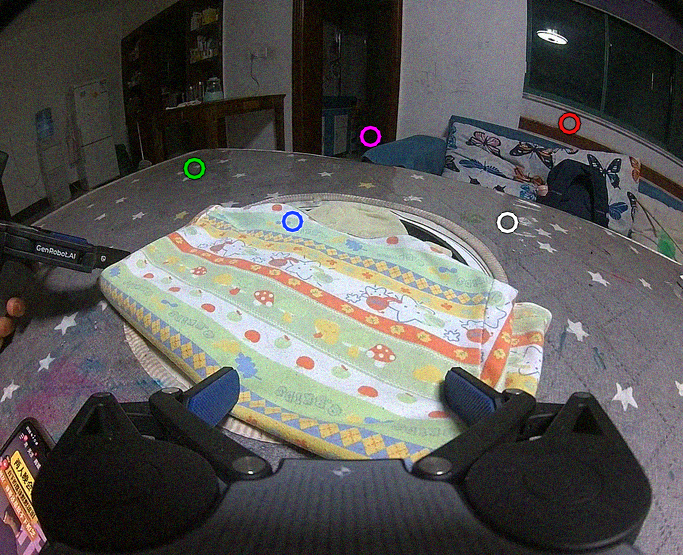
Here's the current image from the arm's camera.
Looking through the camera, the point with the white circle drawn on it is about 32.7 centimeters away.
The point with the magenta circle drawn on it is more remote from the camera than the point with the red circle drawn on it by 212.0 centimeters.
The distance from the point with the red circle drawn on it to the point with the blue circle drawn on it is 190.2 centimeters.
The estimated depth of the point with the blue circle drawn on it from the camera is 24.3 centimeters.
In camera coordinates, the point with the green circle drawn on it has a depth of 51.7 centimeters.
